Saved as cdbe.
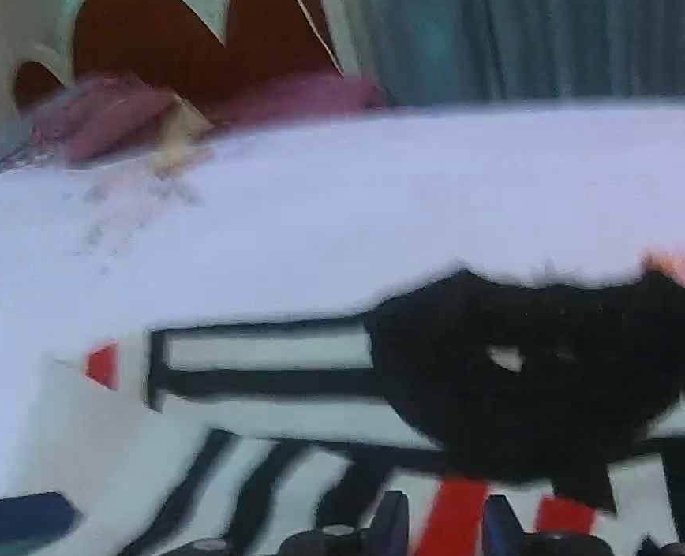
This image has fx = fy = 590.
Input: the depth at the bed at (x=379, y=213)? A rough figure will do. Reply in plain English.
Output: Around 37 centimetres.
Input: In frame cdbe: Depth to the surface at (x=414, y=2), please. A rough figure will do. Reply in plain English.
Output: Its depth is about 135 centimetres.
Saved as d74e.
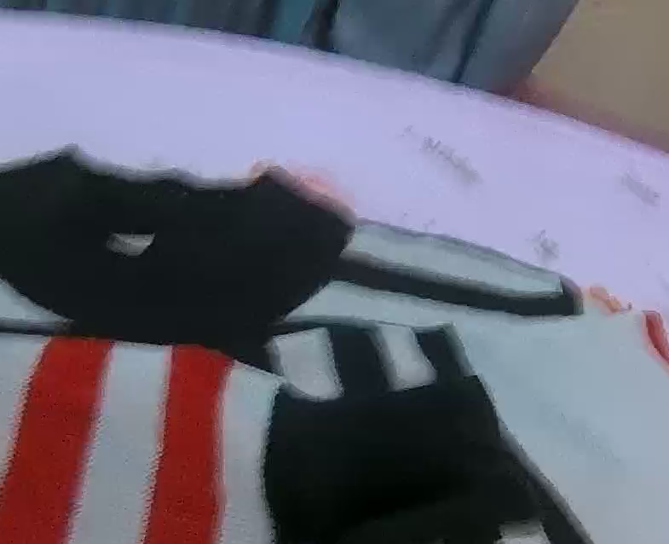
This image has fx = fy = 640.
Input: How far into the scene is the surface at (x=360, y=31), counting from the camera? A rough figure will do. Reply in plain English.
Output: The surface at (x=360, y=31) sits about 139 centimetres away.
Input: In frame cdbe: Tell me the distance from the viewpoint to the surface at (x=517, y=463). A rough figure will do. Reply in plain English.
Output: Close to 19 centimetres.
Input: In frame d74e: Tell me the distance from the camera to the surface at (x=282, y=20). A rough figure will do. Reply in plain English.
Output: Looks like 138 centimetres.
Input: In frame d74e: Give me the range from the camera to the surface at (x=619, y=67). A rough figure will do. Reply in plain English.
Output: Close to 163 centimetres.
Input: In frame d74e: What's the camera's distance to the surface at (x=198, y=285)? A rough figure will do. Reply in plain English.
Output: The surface at (x=198, y=285) sits about 20 centimetres away.
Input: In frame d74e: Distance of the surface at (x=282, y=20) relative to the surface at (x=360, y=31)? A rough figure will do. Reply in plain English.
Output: Somewhere around 18 centimetres.
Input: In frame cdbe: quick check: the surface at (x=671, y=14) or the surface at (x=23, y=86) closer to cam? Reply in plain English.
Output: The nearer one is the surface at (x=671, y=14).
